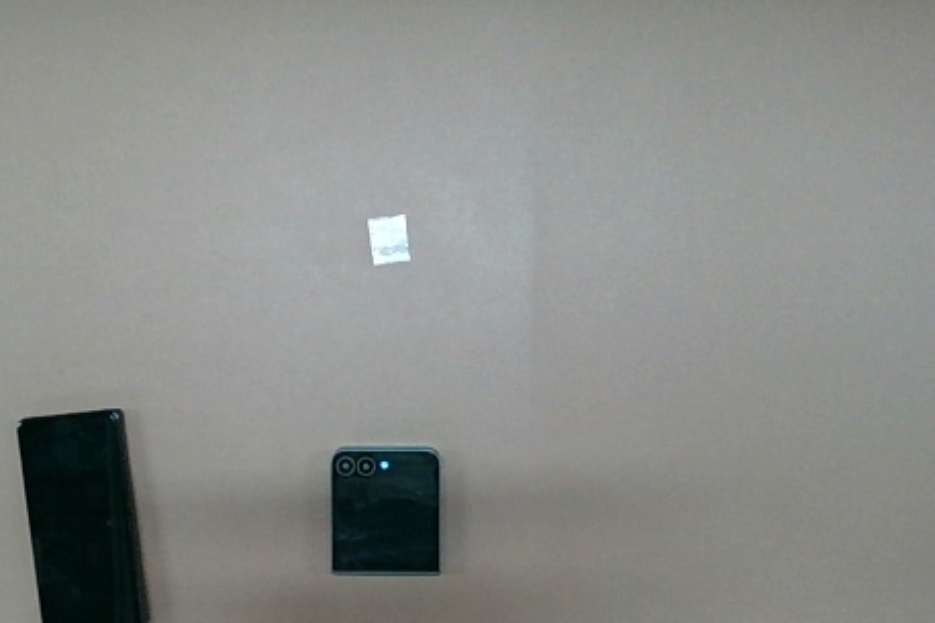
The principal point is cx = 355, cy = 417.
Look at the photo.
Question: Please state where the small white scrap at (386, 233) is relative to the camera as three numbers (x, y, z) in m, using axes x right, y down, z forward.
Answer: (0.020, -0.117, 0.507)

